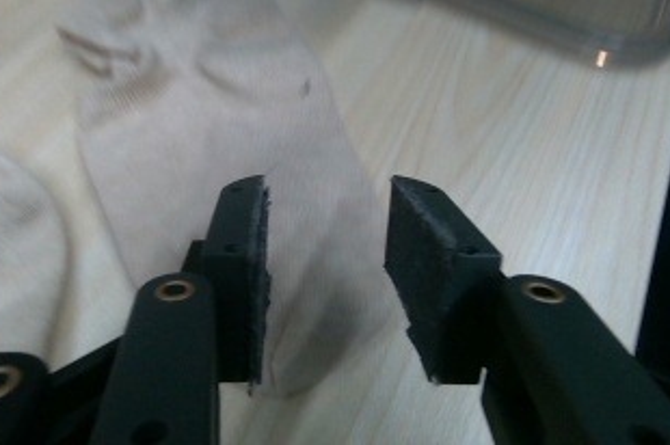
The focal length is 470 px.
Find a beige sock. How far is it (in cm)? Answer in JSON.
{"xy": [208, 113], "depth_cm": 16.6}
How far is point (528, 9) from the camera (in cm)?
19.1
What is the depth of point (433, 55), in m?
0.181
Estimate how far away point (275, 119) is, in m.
0.166
